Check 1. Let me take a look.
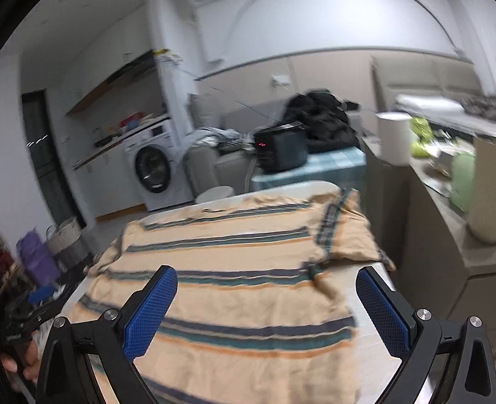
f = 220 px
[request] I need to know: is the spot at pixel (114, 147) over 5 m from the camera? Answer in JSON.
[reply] {"value": false}
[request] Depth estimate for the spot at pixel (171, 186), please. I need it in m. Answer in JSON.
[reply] {"value_m": 2.2}
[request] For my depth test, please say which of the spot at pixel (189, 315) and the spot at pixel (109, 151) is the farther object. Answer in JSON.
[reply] {"value": "spot at pixel (109, 151)"}
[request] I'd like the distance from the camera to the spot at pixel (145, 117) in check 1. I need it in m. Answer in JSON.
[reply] {"value_m": 2.0}
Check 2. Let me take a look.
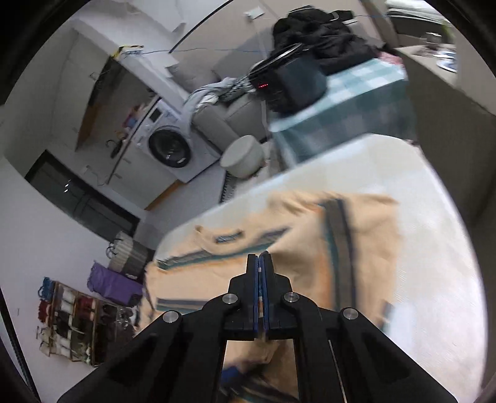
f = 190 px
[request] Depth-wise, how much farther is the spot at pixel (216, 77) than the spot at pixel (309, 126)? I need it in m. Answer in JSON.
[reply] {"value_m": 1.0}
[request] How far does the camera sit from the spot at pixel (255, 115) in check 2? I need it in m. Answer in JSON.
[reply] {"value_m": 1.3}
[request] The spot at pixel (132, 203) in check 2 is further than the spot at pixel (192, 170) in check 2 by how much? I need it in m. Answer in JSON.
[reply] {"value_m": 0.6}
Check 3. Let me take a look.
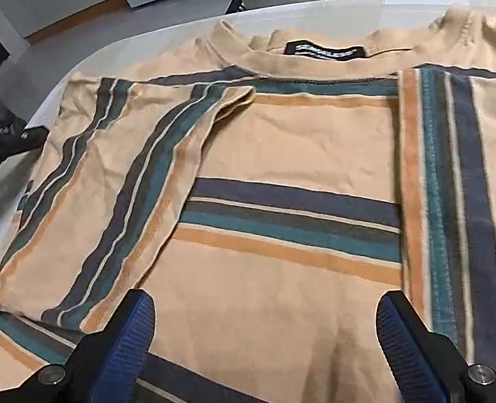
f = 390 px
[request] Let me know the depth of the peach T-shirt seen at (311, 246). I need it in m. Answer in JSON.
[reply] {"value_m": 0.2}
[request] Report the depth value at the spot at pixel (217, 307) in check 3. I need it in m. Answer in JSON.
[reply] {"value_m": 0.2}
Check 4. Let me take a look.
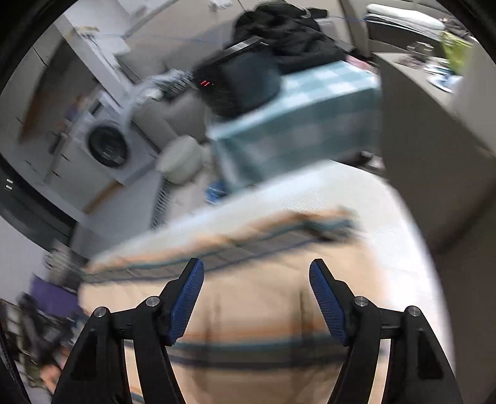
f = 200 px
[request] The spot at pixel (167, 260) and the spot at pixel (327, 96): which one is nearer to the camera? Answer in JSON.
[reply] {"value": "spot at pixel (167, 260)"}
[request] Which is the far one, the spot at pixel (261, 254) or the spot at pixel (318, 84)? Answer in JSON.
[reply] {"value": "spot at pixel (318, 84)"}
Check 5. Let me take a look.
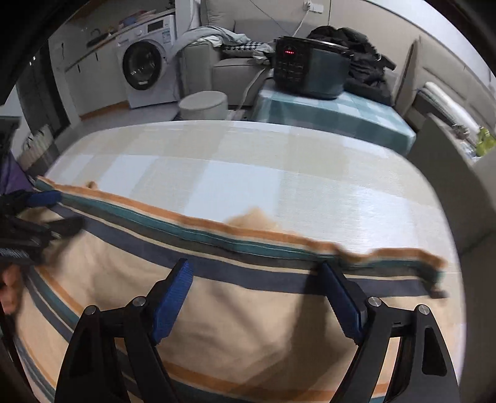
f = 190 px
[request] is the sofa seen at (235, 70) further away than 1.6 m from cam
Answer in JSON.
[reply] {"value": false}
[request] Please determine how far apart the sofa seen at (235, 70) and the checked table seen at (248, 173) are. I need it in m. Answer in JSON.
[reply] {"value_m": 1.2}
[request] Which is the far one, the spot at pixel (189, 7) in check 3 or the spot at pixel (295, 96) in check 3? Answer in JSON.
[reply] {"value": "spot at pixel (189, 7) in check 3"}
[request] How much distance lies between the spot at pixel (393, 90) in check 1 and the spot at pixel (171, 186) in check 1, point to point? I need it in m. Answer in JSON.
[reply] {"value_m": 2.8}
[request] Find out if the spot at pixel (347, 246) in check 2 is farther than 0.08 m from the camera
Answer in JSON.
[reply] {"value": true}
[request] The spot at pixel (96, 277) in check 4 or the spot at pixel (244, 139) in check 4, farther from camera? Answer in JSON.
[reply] {"value": "spot at pixel (244, 139) in check 4"}
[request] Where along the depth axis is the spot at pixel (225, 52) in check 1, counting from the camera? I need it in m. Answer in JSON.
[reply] {"value_m": 2.1}
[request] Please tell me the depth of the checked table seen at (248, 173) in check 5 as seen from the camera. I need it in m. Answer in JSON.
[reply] {"value_m": 0.2}
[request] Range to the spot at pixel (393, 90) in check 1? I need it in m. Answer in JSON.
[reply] {"value_m": 1.9}
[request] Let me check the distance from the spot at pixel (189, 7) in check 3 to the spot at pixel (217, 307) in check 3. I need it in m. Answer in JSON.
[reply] {"value_m": 1.8}
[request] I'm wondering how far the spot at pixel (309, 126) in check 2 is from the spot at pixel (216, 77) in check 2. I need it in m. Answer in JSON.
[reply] {"value_m": 1.6}
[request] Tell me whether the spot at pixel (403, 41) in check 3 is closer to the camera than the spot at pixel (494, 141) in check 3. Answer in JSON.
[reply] {"value": false}
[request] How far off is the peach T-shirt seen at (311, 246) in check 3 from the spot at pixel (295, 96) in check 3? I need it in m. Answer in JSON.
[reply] {"value_m": 0.1}
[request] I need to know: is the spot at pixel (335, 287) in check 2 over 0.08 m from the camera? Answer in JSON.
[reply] {"value": true}
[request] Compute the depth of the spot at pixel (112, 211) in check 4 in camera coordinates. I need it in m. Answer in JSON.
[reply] {"value_m": 1.7}
